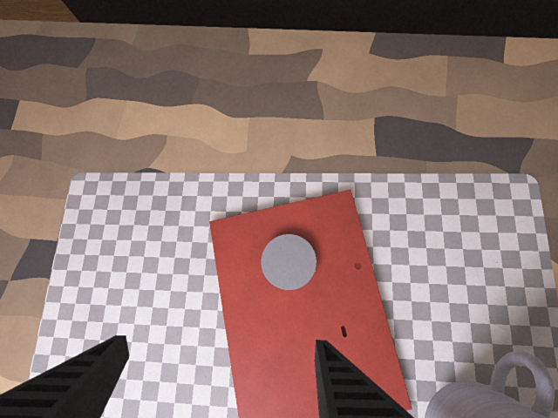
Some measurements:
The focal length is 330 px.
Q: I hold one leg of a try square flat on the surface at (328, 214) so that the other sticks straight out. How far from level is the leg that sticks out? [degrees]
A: approx. 90 deg
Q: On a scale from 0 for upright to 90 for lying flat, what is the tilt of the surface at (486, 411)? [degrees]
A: approx. 0 deg
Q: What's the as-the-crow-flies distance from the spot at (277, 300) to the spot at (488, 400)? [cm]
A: approx. 18 cm
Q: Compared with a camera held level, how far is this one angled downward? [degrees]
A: approx. 74 deg
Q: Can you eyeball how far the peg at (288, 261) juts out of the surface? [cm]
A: approx. 1 cm
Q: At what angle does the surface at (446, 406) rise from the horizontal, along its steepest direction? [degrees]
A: approx. 90 deg
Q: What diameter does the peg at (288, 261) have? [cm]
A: approx. 5 cm
